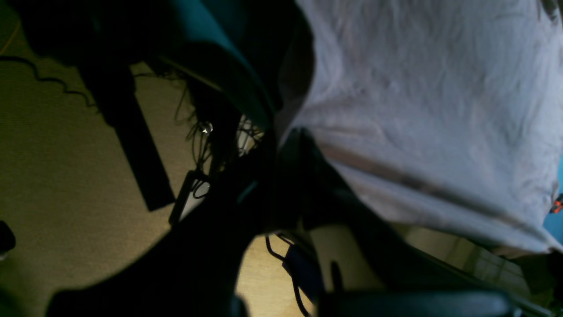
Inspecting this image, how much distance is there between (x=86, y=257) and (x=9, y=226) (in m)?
0.211

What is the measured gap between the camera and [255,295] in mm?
1033

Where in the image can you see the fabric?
(417, 109)

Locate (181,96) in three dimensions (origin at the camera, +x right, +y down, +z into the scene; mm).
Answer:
(-341, -212, 779)

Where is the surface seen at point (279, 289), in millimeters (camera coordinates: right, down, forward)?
(-28, 584, 1087)

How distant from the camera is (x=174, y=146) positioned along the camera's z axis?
2.646 ft

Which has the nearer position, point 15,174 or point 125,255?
point 15,174

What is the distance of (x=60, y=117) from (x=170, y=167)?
0.320m

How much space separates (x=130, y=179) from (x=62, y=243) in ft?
0.867

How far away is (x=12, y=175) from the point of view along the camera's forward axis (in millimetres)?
632

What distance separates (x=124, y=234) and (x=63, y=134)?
0.354 meters

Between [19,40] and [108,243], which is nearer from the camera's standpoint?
[19,40]

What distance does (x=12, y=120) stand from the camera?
616 mm

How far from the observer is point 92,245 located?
29.46 inches

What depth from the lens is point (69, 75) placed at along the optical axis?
25.90 inches

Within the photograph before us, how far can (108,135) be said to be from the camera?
72.3 centimetres

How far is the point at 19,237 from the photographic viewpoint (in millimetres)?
660
